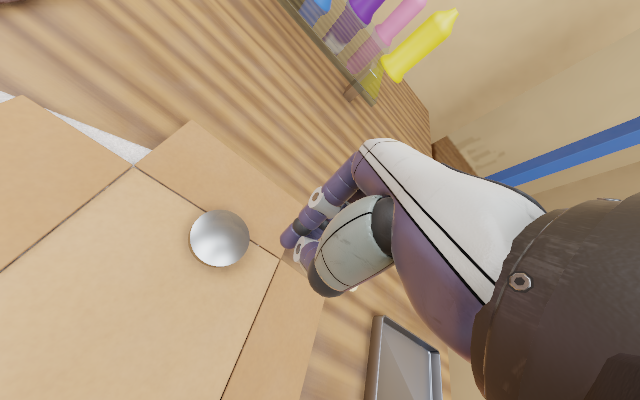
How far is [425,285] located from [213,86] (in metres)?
0.43

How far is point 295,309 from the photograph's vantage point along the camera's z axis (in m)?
0.31

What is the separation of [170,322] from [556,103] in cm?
108.9

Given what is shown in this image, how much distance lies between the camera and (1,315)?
0.16 m

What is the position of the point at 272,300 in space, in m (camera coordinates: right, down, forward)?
(-0.059, 0.125, 0.291)

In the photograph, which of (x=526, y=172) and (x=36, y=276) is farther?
(x=526, y=172)

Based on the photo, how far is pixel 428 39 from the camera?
0.56 meters

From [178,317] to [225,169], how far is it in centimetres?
17.9

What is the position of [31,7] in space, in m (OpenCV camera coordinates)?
(-0.316, -0.211, 0.256)

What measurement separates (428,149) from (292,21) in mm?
701

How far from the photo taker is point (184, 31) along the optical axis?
0.38m

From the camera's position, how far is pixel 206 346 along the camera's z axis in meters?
0.23

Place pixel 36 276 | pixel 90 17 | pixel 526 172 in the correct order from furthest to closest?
pixel 526 172
pixel 90 17
pixel 36 276

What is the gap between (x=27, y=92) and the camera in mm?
227

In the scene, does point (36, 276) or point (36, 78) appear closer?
point (36, 276)

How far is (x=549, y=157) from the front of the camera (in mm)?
596

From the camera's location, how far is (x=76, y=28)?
0.910ft

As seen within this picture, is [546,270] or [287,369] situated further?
[287,369]

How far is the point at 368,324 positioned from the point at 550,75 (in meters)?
1.45

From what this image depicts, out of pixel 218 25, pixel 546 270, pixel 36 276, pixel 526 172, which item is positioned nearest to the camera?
pixel 546 270

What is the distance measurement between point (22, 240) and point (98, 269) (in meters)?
0.05

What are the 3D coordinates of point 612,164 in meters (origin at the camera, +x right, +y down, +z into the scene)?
(0.760, -0.092, 0.607)

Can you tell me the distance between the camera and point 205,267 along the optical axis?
10.13 inches
